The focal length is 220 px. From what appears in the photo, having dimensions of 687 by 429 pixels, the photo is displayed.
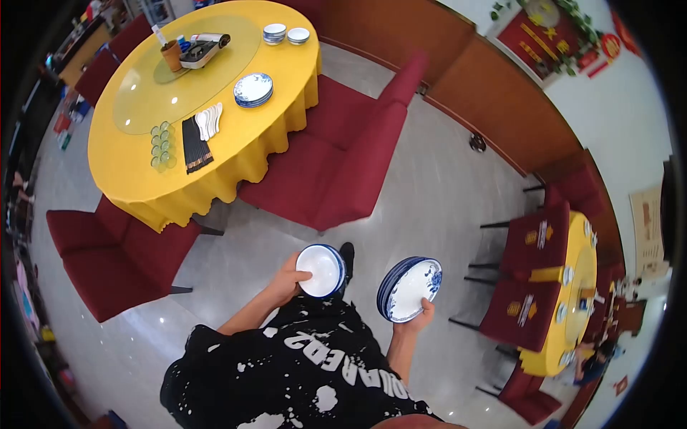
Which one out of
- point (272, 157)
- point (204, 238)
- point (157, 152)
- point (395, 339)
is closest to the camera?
point (395, 339)

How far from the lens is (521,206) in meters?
1.908

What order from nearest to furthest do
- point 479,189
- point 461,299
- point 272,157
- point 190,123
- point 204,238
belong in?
1. point 190,123
2. point 272,157
3. point 204,238
4. point 461,299
5. point 479,189

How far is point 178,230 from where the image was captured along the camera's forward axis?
2.963 ft

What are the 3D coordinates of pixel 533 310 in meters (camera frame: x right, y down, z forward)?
(1.053, 0.539, 0.774)

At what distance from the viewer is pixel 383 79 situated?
1.920m

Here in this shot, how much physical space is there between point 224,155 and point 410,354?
860mm

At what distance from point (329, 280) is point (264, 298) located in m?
0.150

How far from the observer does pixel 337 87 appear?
1145 millimetres

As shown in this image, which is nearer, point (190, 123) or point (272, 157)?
point (190, 123)

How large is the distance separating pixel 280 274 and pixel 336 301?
0.674ft

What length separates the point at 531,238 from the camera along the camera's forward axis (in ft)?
3.392

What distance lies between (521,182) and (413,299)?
2.441m

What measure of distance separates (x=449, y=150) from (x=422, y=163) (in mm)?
351

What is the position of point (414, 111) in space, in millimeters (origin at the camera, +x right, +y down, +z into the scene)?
(652, -902, 1753)

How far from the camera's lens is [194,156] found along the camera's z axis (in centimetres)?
69.2

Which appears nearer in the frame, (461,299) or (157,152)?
(157,152)

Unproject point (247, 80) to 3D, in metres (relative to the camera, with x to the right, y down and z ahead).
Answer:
(-0.400, -0.560, 0.754)

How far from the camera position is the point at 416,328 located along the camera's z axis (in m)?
0.444

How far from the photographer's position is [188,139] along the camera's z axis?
0.697 m

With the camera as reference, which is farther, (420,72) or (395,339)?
(420,72)

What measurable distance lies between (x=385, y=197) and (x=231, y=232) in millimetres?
1138

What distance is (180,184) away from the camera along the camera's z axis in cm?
66.7
